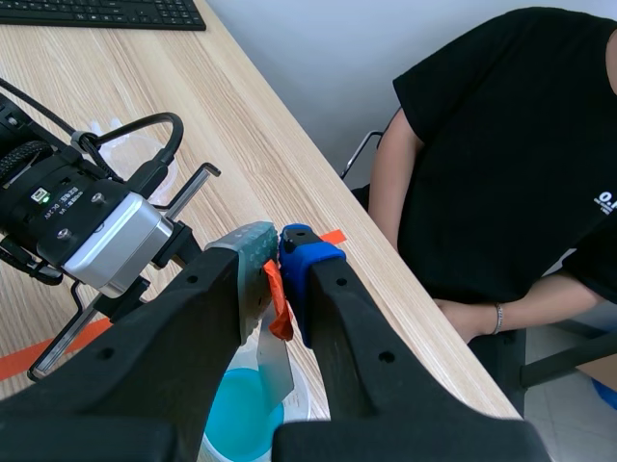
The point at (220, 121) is 0.0 centimeters above the table.
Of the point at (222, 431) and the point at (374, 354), the point at (374, 354) is higher.
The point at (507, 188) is 7.6 centimeters above the table.
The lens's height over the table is 40.6 centimeters.
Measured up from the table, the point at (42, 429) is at 34.9 centimeters.
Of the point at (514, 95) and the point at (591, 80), the point at (591, 80) is higher.
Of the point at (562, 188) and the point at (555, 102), the point at (562, 188) is lower.
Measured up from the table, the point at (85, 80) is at 0.0 centimeters.
